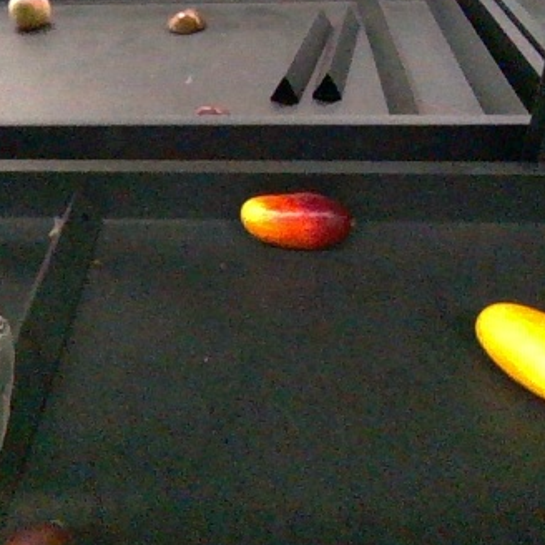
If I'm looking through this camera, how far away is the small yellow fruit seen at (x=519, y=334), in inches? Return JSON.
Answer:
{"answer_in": 23}
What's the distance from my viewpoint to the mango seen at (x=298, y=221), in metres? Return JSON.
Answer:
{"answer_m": 0.74}
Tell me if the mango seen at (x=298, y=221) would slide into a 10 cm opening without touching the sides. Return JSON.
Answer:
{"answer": true}
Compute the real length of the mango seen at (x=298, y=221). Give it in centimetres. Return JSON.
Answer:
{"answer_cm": 13}
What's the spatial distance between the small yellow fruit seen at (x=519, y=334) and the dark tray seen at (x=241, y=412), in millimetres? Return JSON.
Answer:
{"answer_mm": 255}
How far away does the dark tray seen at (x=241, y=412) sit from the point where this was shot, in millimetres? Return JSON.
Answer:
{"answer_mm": 581}
